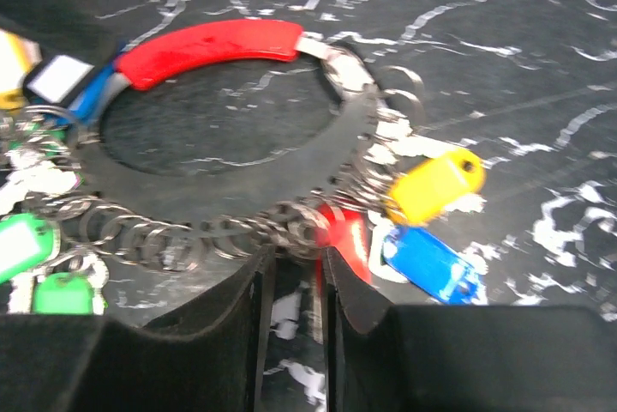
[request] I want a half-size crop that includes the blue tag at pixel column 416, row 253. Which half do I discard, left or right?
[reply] left
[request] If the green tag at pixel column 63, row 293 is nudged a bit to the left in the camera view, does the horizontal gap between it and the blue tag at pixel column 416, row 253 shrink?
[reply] no
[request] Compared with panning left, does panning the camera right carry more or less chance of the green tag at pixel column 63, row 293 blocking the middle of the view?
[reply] less
